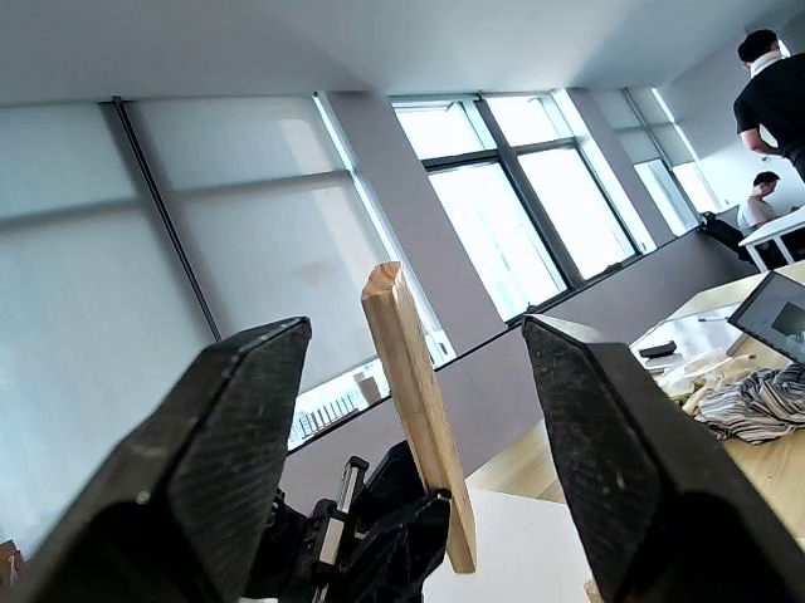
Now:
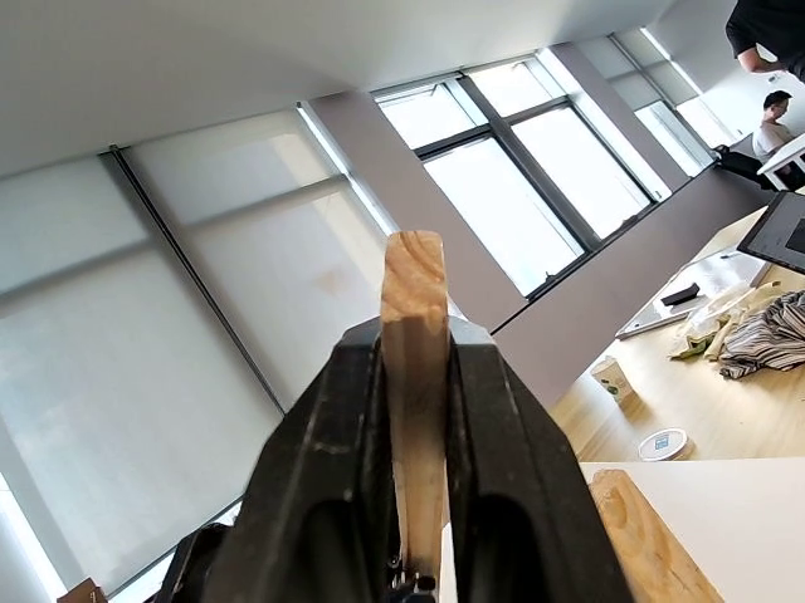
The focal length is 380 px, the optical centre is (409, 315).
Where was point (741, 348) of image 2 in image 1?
[715, 415]
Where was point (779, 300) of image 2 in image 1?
[755, 375]
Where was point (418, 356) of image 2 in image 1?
moved
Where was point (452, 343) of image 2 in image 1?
on the gripper
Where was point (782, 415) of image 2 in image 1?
hidden
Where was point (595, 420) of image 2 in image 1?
hidden
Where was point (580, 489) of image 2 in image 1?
on the gripper
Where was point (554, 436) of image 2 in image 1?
on the gripper
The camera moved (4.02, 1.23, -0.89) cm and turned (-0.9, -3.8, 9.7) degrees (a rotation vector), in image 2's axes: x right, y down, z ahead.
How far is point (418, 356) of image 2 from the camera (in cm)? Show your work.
In image 1: it moved, so can't triangulate
Depth ≈ 7.3 cm
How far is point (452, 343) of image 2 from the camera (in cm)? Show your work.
In image 1: it moves with the camera, so can't triangulate
Depth ≈ 7.5 cm
